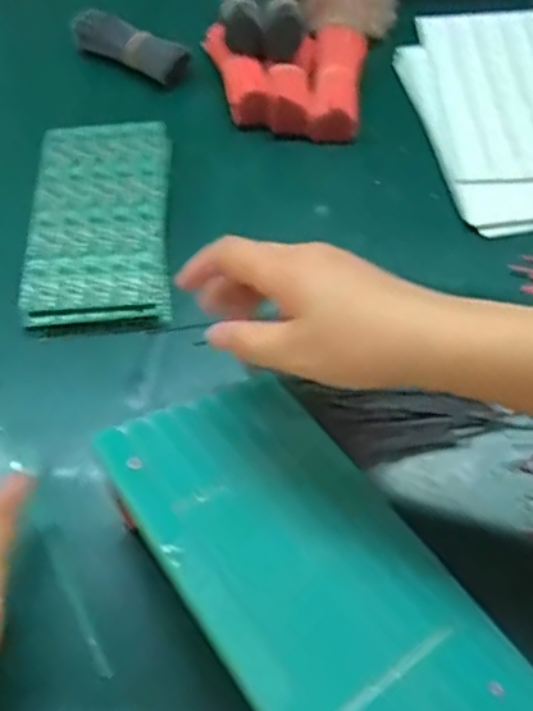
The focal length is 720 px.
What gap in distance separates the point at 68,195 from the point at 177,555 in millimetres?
318

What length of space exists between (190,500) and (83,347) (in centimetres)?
16.9

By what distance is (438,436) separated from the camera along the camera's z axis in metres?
0.47

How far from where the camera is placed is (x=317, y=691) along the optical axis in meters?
0.35

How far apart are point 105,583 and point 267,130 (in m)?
0.39

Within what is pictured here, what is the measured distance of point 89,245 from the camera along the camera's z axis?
0.53m

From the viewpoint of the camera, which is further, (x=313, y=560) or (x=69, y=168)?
(x=69, y=168)

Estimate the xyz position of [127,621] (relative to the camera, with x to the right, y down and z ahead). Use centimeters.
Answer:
(-8.0, 15.2, 42.7)

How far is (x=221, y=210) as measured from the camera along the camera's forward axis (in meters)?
0.58

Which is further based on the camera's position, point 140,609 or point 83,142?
point 83,142

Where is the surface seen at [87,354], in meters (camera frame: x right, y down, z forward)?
(-0.127, -0.001, 0.507)

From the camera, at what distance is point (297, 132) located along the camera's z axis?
0.61 meters

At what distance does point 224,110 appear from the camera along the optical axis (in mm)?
628

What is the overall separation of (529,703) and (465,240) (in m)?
0.31

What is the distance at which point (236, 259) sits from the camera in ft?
1.24

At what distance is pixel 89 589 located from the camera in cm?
43.3

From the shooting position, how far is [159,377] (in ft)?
1.67

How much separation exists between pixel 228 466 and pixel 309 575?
71mm

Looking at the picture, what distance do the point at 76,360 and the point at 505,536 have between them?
0.30 m

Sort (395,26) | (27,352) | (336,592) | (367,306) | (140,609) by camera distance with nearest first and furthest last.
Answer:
1. (367,306)
2. (336,592)
3. (140,609)
4. (27,352)
5. (395,26)

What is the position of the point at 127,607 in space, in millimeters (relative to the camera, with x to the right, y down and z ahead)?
(-82, 146, 433)

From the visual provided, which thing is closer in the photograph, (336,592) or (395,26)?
(336,592)

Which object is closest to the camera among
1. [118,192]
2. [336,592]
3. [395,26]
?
[336,592]
